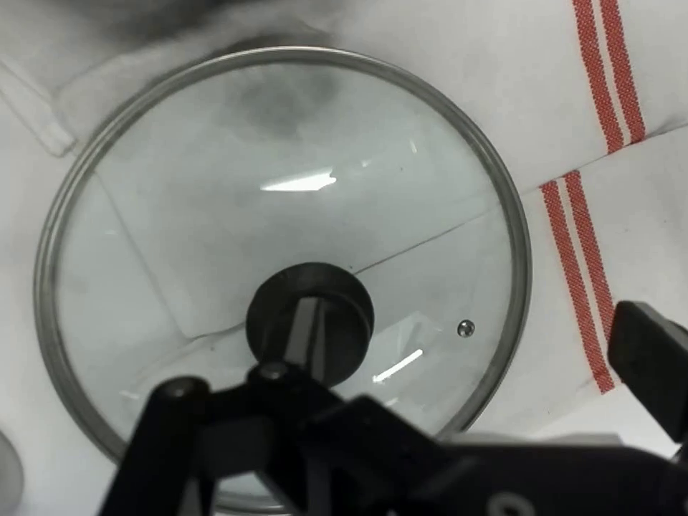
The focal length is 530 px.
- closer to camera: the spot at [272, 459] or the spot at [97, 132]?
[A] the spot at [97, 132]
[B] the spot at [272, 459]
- [B]
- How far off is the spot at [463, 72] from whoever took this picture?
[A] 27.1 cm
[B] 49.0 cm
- [A]
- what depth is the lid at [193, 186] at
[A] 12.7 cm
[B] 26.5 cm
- [B]
